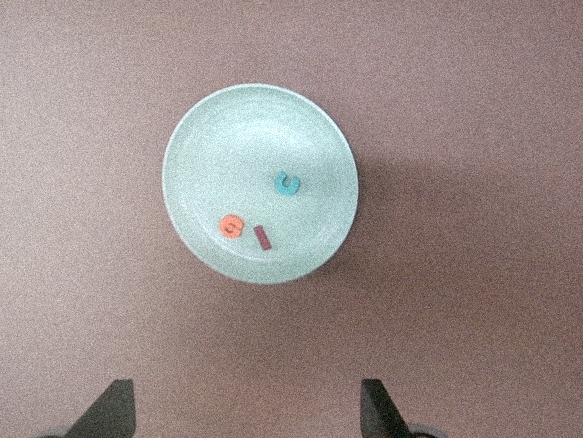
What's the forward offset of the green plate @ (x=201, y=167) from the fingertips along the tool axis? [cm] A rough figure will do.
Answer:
24 cm
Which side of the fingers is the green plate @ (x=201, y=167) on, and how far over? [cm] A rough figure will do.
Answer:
Left 6 cm
